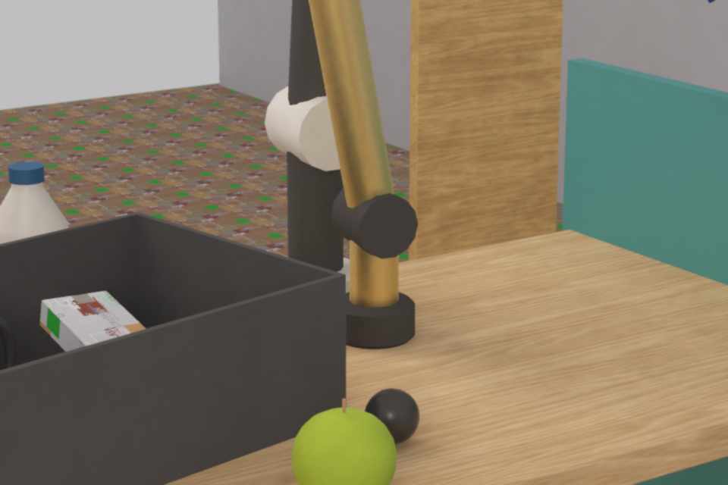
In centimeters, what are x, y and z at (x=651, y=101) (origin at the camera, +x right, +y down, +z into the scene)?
(28.9, -14.2, 186.2)

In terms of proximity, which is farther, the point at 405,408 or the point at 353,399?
the point at 353,399

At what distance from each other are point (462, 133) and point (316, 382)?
2660mm

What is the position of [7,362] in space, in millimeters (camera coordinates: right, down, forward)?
(-278, 94, 1444)

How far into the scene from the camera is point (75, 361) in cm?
126.5

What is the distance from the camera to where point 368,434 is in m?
1.281

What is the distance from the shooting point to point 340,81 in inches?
61.63

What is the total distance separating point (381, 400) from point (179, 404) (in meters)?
0.160

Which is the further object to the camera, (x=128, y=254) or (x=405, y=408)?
(x=128, y=254)

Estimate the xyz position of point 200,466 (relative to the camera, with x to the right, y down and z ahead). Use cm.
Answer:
(-12.1, 16.5, 136.8)

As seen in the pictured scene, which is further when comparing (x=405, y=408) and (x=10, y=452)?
(x=405, y=408)

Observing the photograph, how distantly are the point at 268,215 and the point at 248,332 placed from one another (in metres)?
3.620

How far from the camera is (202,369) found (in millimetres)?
1350

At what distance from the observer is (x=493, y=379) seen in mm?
1558

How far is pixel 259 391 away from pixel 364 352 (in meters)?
0.241

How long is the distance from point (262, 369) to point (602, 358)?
0.357 m

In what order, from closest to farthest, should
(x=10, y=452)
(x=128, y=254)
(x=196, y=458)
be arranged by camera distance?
(x=10, y=452) → (x=196, y=458) → (x=128, y=254)

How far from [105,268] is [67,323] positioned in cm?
18.3

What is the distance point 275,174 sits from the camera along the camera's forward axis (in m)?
5.424

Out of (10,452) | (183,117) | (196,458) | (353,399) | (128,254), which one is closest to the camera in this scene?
(10,452)

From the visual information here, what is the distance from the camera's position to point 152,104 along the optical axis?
6.384 meters

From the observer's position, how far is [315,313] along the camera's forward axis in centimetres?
142.2

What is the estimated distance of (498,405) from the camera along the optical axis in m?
1.500
